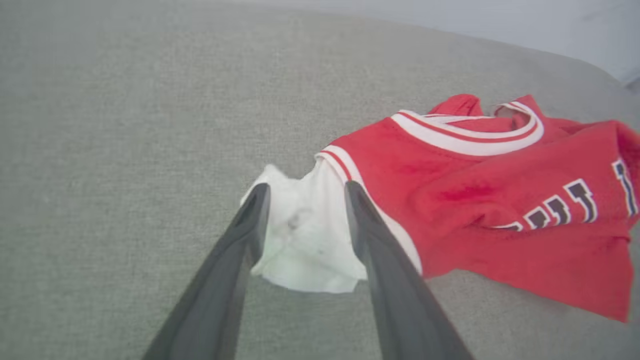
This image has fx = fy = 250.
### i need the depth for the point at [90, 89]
19.2 centimetres or so.

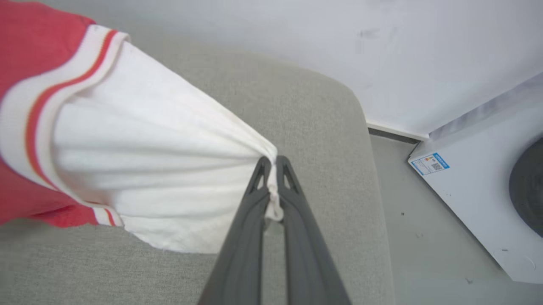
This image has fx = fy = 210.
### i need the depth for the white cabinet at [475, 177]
66.8 centimetres or so.

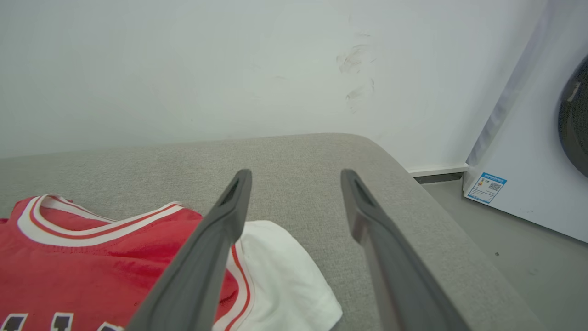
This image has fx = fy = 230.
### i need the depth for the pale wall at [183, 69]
51.1 centimetres or so.

